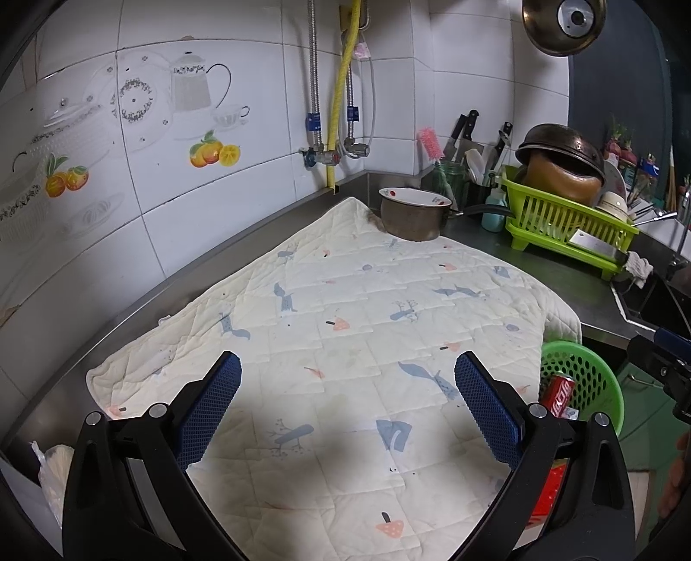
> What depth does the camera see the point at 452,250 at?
About 58.4 centimetres.
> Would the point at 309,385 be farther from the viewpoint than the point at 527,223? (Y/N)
N.
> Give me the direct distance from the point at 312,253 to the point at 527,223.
53.7 centimetres or so.
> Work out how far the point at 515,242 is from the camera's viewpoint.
About 59.5 centimetres.
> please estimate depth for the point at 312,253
The point at 312,253 sits about 58.2 centimetres away.
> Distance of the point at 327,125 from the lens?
Looks like 56.2 centimetres.
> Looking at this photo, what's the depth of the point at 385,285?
Approximately 49.0 centimetres.
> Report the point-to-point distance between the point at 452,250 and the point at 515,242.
~19.8 centimetres
